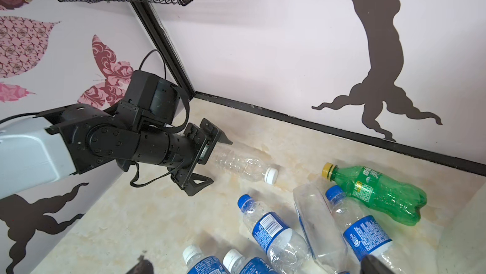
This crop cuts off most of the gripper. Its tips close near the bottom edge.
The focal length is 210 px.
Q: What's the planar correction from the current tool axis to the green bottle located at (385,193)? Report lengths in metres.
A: Move 0.211 metres to the right and 0.127 metres down.
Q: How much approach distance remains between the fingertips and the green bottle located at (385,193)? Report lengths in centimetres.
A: Roughly 20.9 centimetres ahead of the tips.
